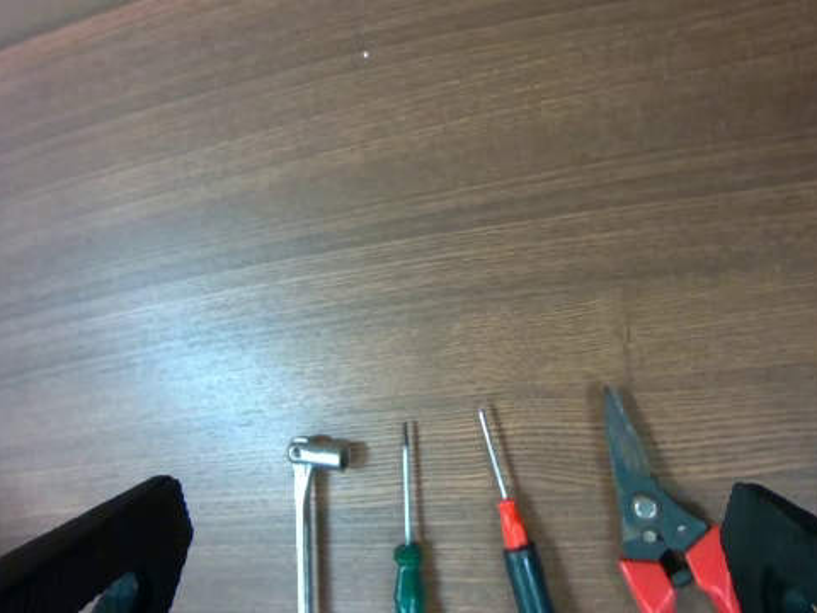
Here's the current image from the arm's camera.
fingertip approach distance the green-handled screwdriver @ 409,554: 136 millimetres
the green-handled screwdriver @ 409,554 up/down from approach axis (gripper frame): 167 millimetres down
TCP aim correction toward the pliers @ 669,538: 100 millimetres right; 135 millimetres down
